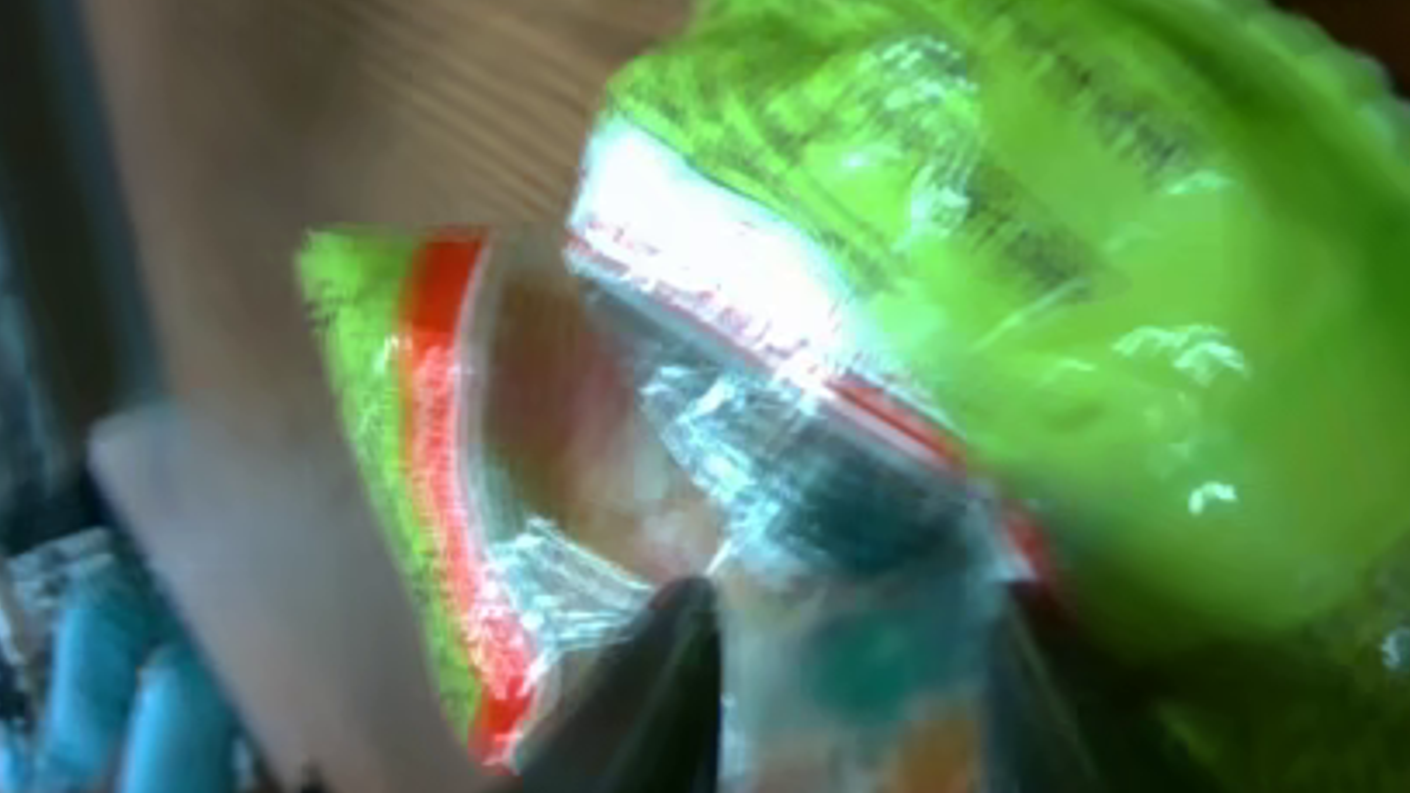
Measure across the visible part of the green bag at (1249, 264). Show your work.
Physical span ≈ 4.4 cm
Opposite edges: (1057, 553), (1376, 75)
Span in pixels = √((1376 - 1057)² + (553 - 75)²) = 575 px
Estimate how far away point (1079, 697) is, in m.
0.071
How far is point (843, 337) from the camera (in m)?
0.091
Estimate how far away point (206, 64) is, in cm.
30.5
